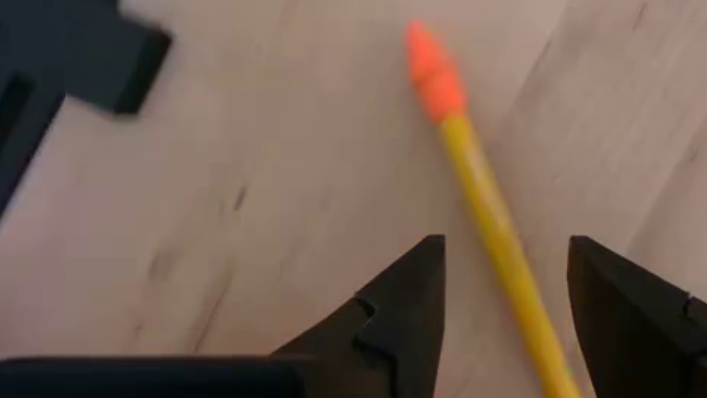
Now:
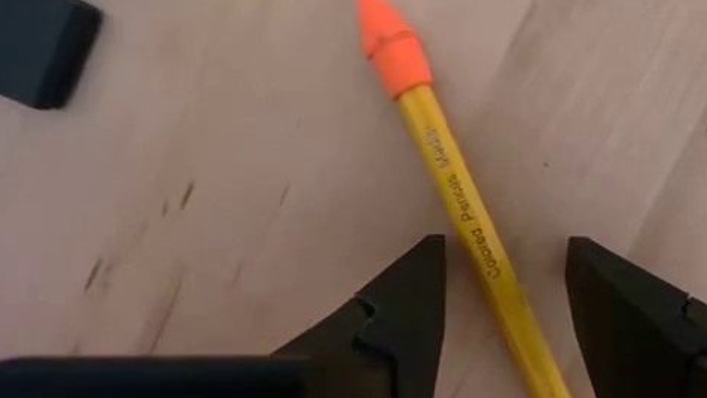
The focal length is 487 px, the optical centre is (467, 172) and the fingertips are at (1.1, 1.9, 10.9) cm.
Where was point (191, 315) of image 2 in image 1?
[240, 302]
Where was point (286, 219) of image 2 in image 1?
[327, 220]
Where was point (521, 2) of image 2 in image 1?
[538, 40]
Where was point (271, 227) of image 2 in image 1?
[314, 227]
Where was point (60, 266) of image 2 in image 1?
[127, 256]
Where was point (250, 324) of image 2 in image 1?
[290, 311]
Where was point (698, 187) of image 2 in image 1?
[685, 205]
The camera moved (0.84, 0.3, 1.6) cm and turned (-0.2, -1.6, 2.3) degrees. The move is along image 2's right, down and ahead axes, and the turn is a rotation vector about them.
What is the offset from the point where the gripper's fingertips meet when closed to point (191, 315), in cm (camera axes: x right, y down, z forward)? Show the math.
Same point in image 1: (240, 302)
Lens distortion: small
With the camera's turn undone = (240, 302) rotated by (0.2, 1.6, -2.3) degrees = (262, 307)
Shift in x = 262 - 191 = 71 px
Pixels from centre = 262 - 467 = -205 px
Depth = (focal length · move right - pixels from centre · move ahead) / shift = (487 · 0.84 - (-205) · 1.6) / 71 = (409.08 - (-328)) / 71 = 737.08 / 71 = 10.4 cm
Right of the camera = (x - centre x) · depth / focal length = (191 - 467) · 10.4 / 487 = -5.9 cm
Down from the camera = (y - centre y) · depth / focal length = (315 - 172) · 10.4 / 487 = 3.1 cm
Offset = (right, down, depth) - fingertips = (-5.9, 3.1, 10.4) - (1.1, 1.9, 10.9) = (-7.0, 1.2, -0.5) cm
Between the fingers? no
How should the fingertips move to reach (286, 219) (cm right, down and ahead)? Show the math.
Same point in image 1: (327, 220)
Lens distortion: small
With the camera's turn undone = (327, 220) rotated by (0.2, 1.6, -2.3) degrees = (344, 223)
Shift in x = 344 - 286 = 58 px
Pixels from centre = 344 - 467 = -123 px
Depth = (focal length · move right - pixels from centre · move ahead) / shift = (487 · 0.84 - (-123) · 1.6) / 58 = (409.08 - (-196.8)) / 58 = 605.88 / 58 = 10.4 cm
Right of the camera = (x - centre x) · depth / focal length = (286 - 467) · 10.4 / 487 = -3.9 cm
Down from the camera = (y - centre y) · depth / focal length = (219 - 172) · 10.4 / 487 = 1.0 cm
Offset = (right, down, depth) - fingertips = (-3.9, 1.0, 10.4) - (1.1, 1.9, 10.9) = (-5.0, -0.9, -0.5) cm
Between the fingers? maybe
